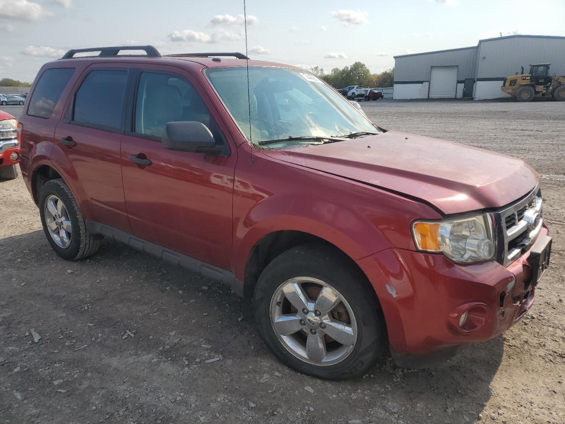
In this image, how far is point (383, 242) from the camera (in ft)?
7.14

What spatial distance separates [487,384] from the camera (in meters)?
2.58

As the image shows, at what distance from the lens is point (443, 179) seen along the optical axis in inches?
92.9

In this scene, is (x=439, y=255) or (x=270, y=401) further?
(x=270, y=401)

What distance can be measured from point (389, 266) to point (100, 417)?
1738 mm

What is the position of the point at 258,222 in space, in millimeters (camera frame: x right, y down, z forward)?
(-143, 63, 2652)

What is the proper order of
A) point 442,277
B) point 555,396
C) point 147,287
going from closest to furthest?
point 442,277 < point 555,396 < point 147,287

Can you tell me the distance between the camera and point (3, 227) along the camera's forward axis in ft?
18.4

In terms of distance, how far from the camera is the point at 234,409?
2416mm

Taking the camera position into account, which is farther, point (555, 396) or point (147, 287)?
point (147, 287)

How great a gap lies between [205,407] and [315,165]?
1.50 meters

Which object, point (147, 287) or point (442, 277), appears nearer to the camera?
point (442, 277)

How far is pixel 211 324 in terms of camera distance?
129 inches

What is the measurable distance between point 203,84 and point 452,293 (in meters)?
2.09

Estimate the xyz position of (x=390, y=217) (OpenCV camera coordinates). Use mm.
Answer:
(533, 25, 2150)

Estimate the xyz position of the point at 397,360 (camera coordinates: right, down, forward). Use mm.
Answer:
(626, 806, 2375)

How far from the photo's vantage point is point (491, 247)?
2.17 metres

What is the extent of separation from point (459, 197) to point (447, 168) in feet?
1.45

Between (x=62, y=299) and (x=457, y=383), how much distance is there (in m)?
3.12

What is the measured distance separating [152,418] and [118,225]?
193cm

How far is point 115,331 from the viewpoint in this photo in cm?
320

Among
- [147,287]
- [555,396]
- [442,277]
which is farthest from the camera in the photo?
[147,287]

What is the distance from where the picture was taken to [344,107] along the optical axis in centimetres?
378
